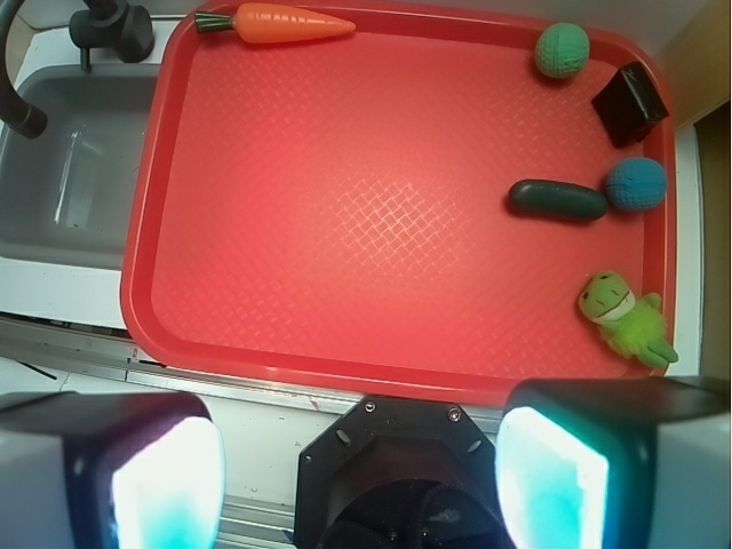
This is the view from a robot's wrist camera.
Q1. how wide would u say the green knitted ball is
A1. Somewhere near 4.0 cm.

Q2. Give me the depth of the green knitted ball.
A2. I'd estimate 26.6 cm.

